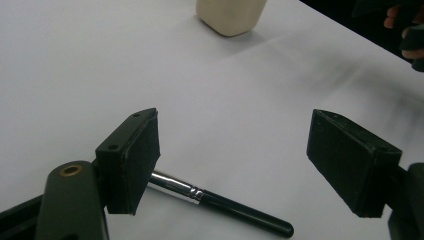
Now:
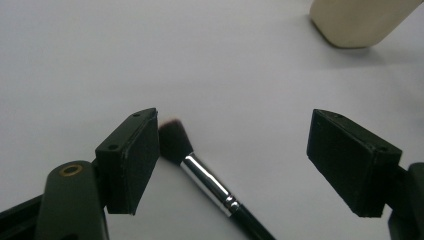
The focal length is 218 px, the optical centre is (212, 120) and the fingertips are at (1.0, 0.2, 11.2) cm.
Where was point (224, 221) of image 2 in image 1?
[196, 210]
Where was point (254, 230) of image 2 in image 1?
[230, 208]
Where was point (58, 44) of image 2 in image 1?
out of view
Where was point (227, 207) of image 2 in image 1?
[193, 197]
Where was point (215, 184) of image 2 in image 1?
[174, 183]
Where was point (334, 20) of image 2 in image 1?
[218, 16]
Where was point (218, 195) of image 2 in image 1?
[180, 191]
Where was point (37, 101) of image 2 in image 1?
out of view
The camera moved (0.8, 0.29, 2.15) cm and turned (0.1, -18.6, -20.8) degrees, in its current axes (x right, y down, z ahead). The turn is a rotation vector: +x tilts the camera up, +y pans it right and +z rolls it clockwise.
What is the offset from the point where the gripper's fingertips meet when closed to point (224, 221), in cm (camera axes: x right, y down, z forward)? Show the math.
In image 1: (196, 210)
Lens distortion: small, but there's too little parallax to triangulate reliably
Depth ≈ 14.1 cm
Right of the camera = (x - centre x) * depth / focal length = (224 - 212) * 14.1 / 218 = 0.8 cm
Down from the camera = (y - centre y) * depth / focal length = (221 - 120) * 14.1 / 218 = 6.5 cm
Offset = (right, down, depth) - fingertips = (0.8, 6.5, 14.1) - (1.0, 0.2, 11.2) = (-0.2, 6.3, 2.9) cm
Between the fingers? no
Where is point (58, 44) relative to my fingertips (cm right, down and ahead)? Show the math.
In image 1: out of view, so can't triangulate
Depth ≈ 19.1 cm
Right of the camera = (x - centre x) * depth / focal length = (58 - 212) * 19.1 / 218 = -13.5 cm
Down from the camera = (y - centre y) * depth / focal length = (44 - 120) * 19.1 / 218 = -6.7 cm
Offset = (right, down, depth) - fingertips = (-13.5, -6.7, 19.1) - (1.0, 0.2, 11.2) = (-14.5, -6.9, 7.9) cm
Between the fingers? no
